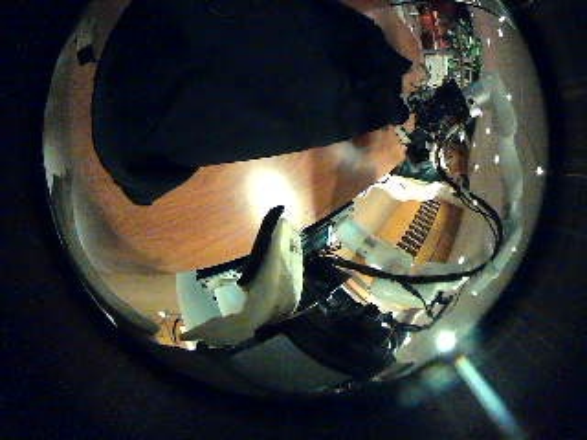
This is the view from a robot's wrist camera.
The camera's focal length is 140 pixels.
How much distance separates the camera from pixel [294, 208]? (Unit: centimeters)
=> 25
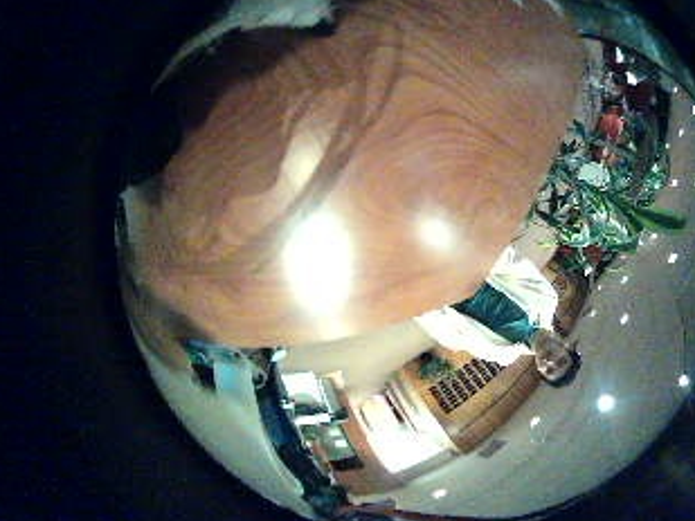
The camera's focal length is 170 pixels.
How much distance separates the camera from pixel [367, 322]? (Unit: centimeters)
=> 22
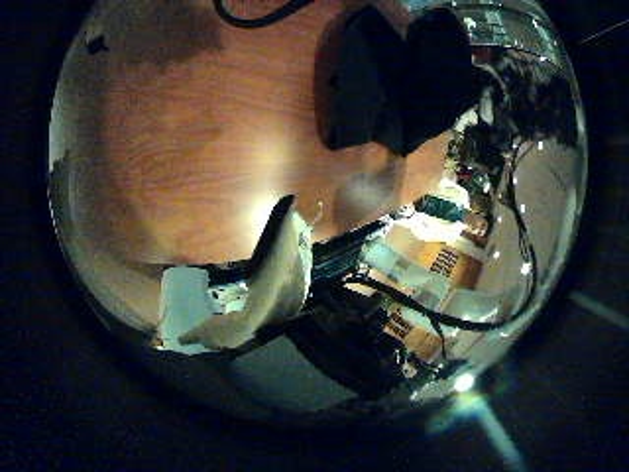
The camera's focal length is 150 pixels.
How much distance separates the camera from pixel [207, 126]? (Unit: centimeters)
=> 13
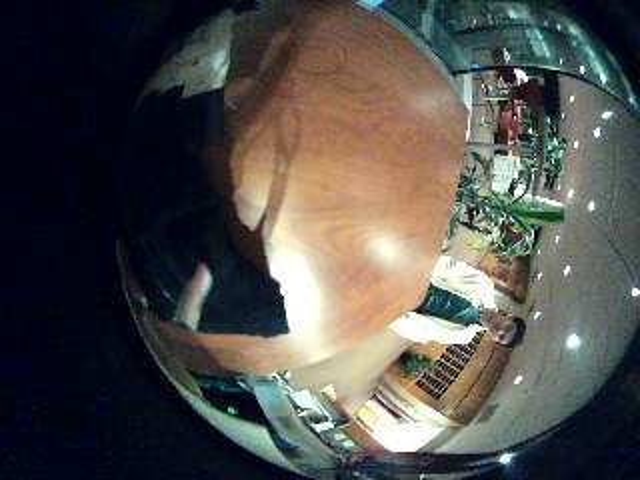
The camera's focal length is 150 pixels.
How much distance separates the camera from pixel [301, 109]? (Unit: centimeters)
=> 11
